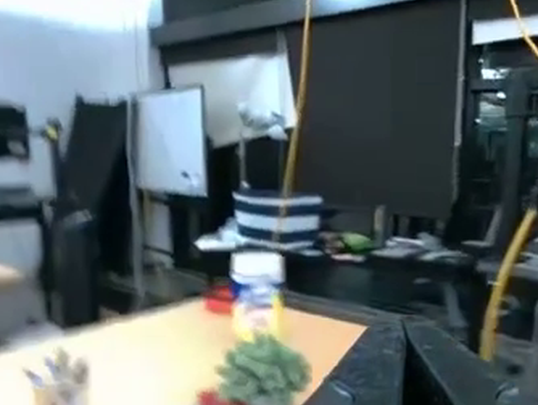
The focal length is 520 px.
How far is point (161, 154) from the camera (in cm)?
419.0
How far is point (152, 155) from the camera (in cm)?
422.7
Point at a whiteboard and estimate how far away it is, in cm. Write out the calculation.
Location: (171, 120)
Edge pixels: (172, 89), (172, 192)
Span in the image = 192 − 89 = 103 px
True span ≈ 85.2 cm
Distance from the camera = focal length × true span / span in the image = 520 × 85.2 / 103 = 430.1 cm
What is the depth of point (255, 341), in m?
0.843
